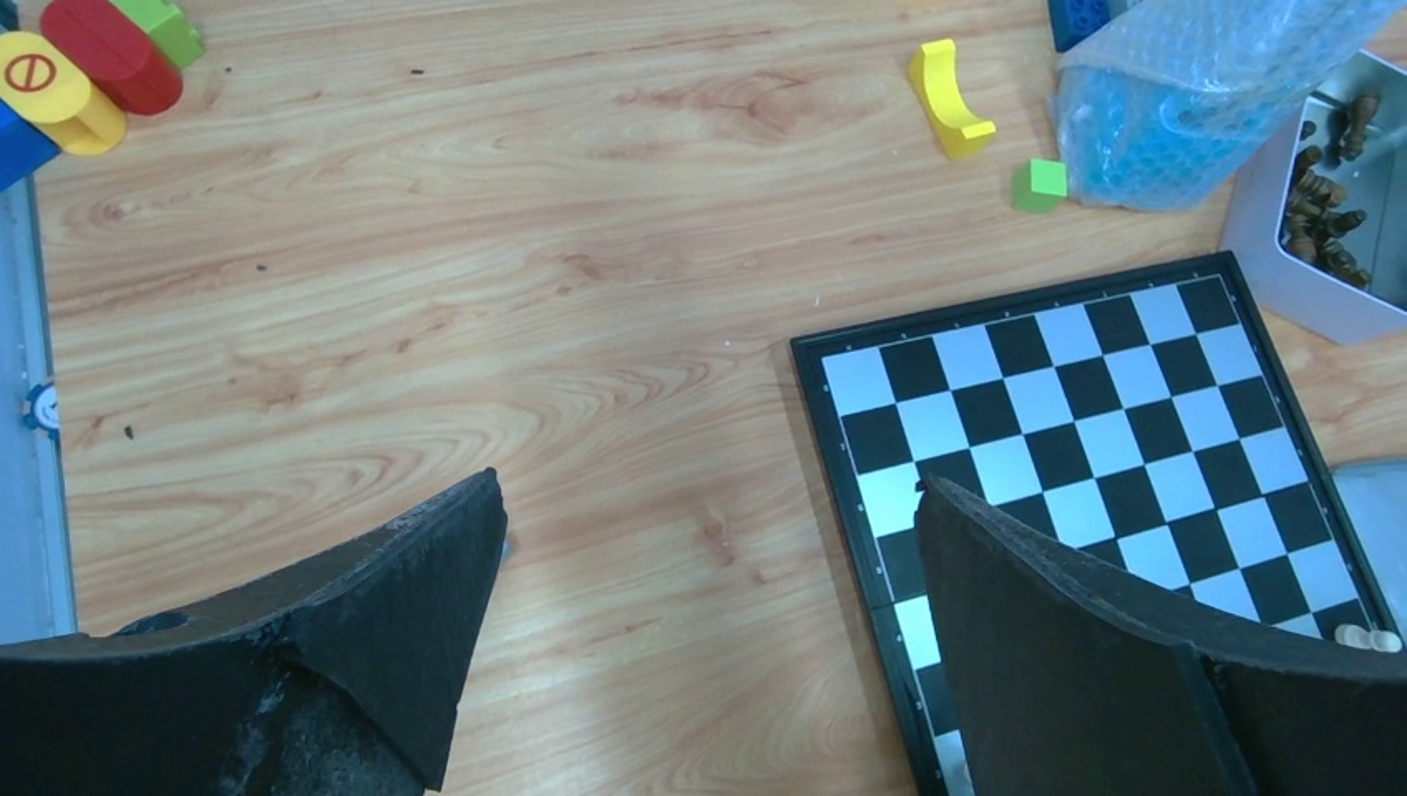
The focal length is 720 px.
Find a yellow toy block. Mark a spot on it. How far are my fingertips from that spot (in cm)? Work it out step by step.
Where the fingertips would meet: at (709, 488), depth ≈ 14.9 cm
Yellow toy block: at (964, 131), depth ≈ 46.8 cm
Ahead = object depth - fingertip depth = 46.8 - 14.9 = 31.9 cm
Right of the fingertips ≈ 16.4 cm
Down from the fingertips ≈ -19.6 cm
Straight-line distance = sqrt(ahead^2 + right^2 + down^2) = sqrt(31.9^2 + 16.4^2 + (-19.6)^2) = 40.9 cm
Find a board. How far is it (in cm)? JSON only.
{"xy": [1087, 397], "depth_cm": 43.6}
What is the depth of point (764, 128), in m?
0.48
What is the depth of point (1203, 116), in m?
0.42
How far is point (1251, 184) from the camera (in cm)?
49.5
